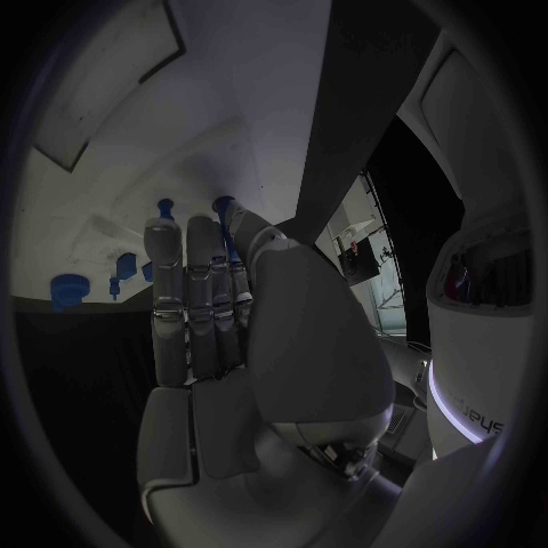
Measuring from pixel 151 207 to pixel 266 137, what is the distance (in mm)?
93

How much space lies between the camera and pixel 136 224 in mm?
96

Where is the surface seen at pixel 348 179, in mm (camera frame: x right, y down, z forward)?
(109, -104, 182)

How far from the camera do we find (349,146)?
0.120 m

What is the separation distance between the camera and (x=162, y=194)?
87mm

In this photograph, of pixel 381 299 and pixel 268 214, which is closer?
pixel 268 214

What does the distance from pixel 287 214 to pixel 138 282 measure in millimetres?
246

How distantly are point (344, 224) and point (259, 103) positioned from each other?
1608mm

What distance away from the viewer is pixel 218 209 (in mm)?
120

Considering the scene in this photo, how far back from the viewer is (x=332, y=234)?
1.588m

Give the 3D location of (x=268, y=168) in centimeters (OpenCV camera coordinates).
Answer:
(-0.1, -7.0, 11.6)

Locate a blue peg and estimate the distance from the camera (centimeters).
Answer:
(223, 208), 11.6 centimeters

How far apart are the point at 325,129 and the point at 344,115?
17 mm

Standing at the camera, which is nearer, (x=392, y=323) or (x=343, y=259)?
(x=343, y=259)

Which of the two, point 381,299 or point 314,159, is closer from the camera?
point 314,159

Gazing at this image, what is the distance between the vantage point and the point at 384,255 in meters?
2.798

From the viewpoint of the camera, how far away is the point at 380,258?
113.33 inches

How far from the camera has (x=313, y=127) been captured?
0.090 meters
